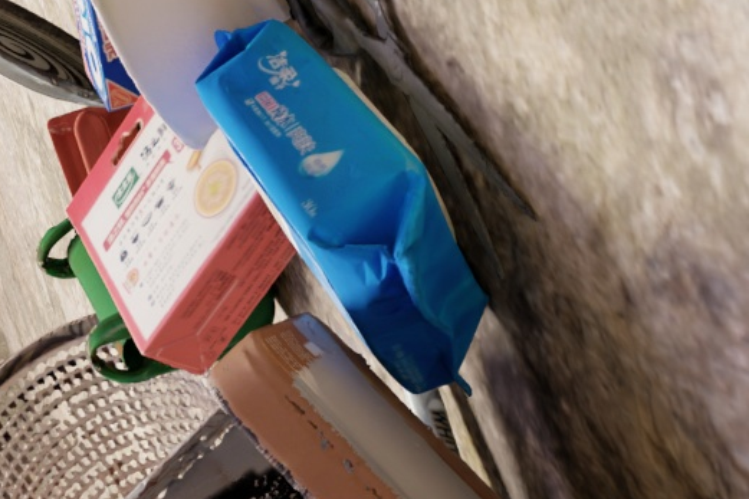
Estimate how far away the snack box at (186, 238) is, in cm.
66.9
